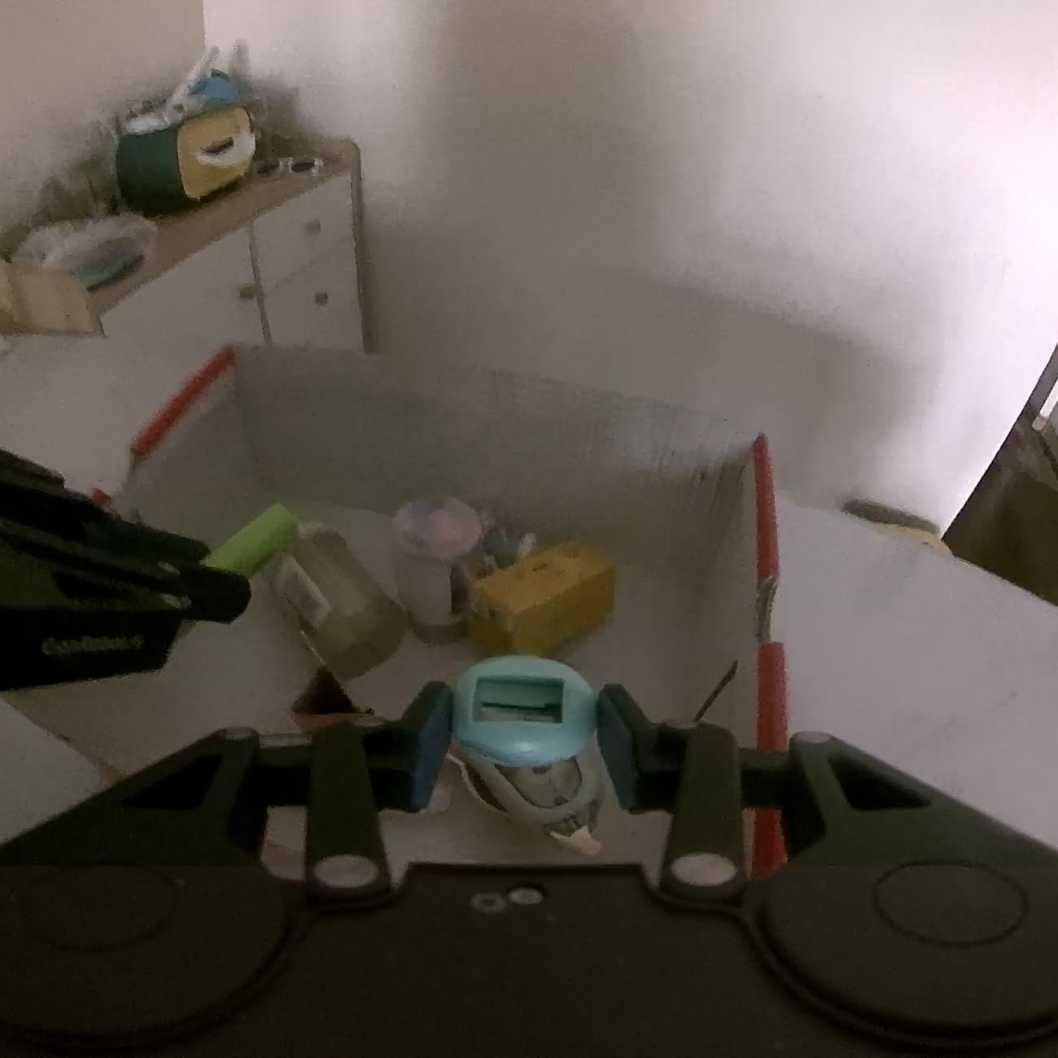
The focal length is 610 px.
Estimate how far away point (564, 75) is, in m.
0.69
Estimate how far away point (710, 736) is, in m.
0.10
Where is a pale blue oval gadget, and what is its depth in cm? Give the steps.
Location: (524, 710)
Edge pixels: (524, 655), (524, 767)
Size in pixels = 767 - 655 = 112 px
Actual size ≈ 2.9 cm
Depth = focal length · actual size / size in pixels = 610 · 2.9 / 112 = 15.8 cm
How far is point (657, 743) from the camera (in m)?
0.11
